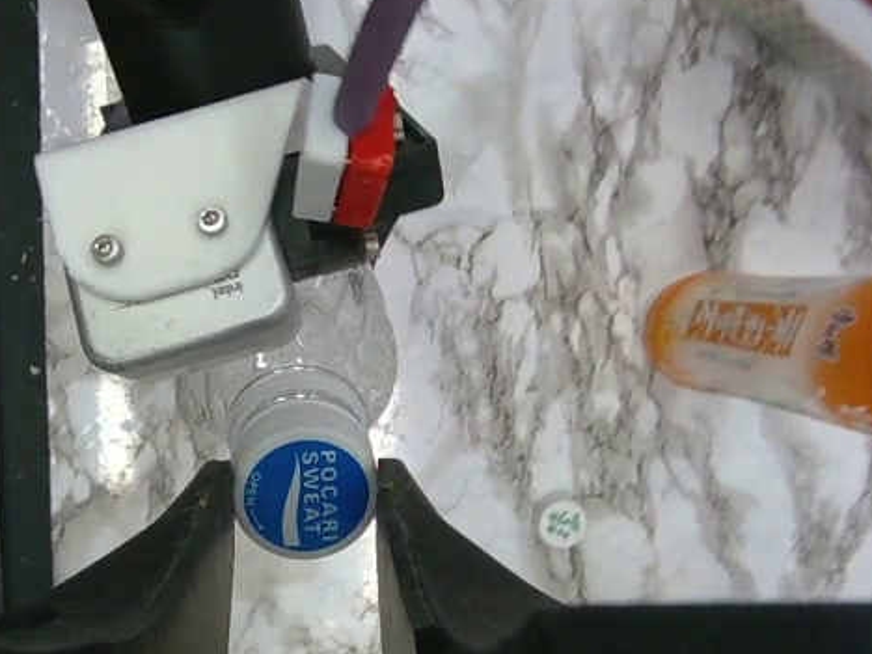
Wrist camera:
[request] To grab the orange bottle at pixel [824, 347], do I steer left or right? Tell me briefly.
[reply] For alignment with the orange bottle at pixel [824, 347], the direction of travel is right.
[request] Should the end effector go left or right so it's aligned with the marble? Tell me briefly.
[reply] To center on the marble, the arm must translate right.
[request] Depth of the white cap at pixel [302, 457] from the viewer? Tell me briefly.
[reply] In this image, the depth of the white cap at pixel [302, 457] is roughly 5.4 inches.
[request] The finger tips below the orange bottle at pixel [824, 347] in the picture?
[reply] Yes.
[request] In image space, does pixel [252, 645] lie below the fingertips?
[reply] Yes.
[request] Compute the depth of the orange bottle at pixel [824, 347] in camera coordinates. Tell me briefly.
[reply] The orange bottle at pixel [824, 347] appears at a camera distance of 10.6 inches.
